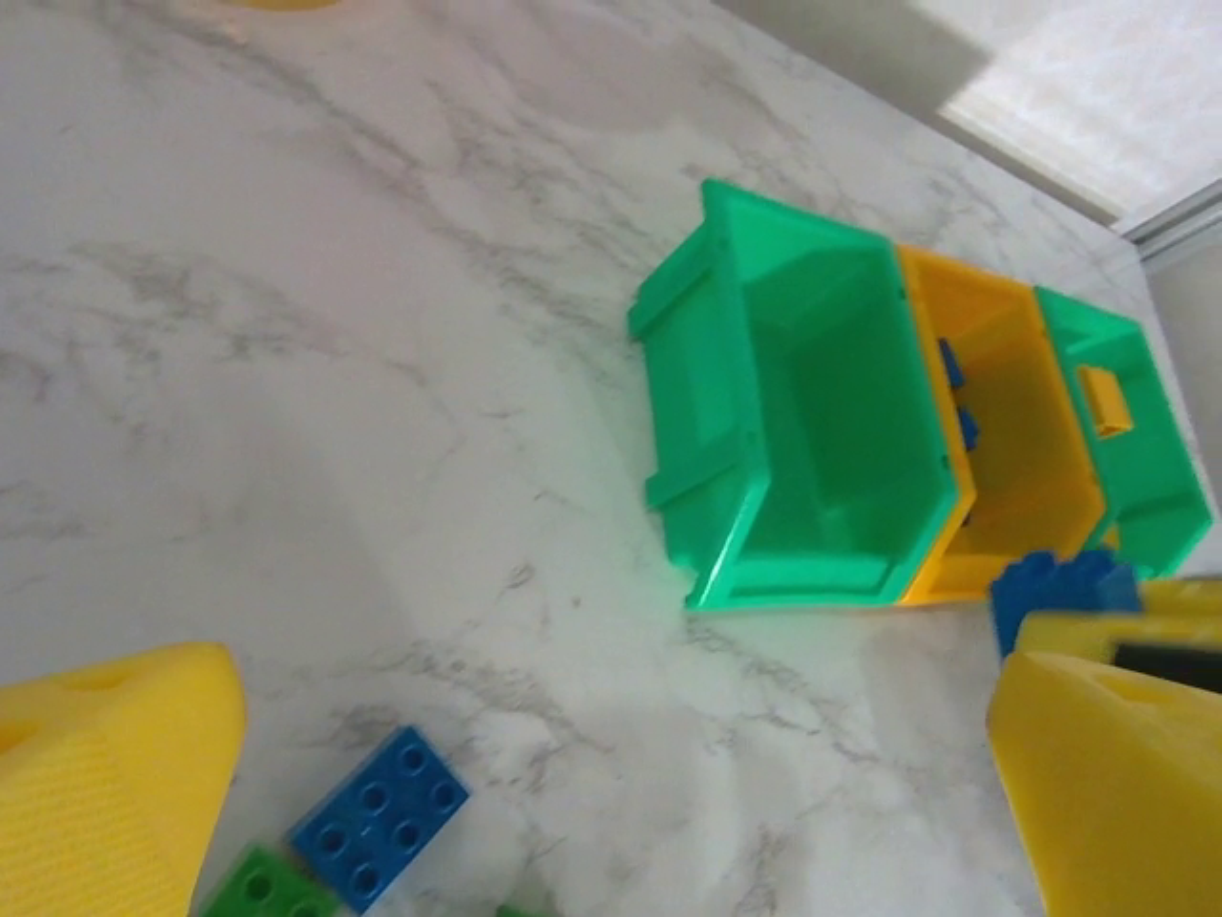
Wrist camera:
the blue brick width, estimated: 3 cm.
closer: the orange bin at pixel x=1012, y=440 or the blue brick: The blue brick.
3D distance between the empty green bin at pixel x=802, y=411 and the blue brick at pixel x=379, y=812: 29 cm.
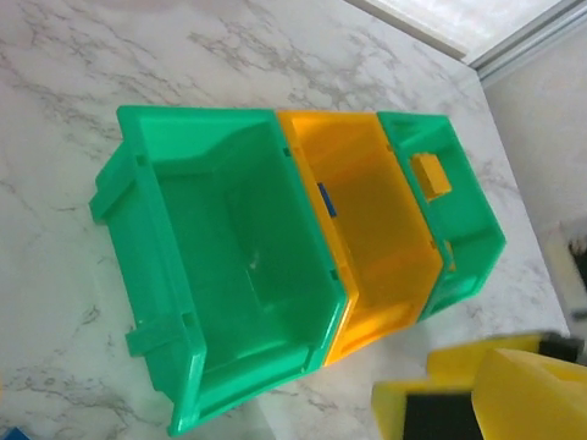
the containers width, estimated: 13 cm.
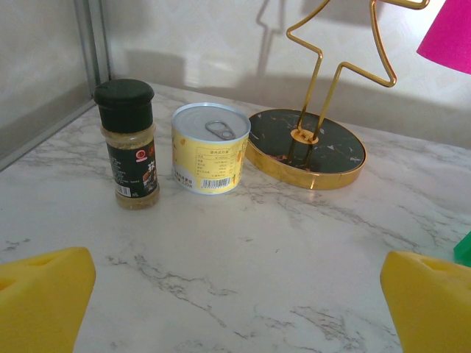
the small yellow can width, estimated: 7 cm.
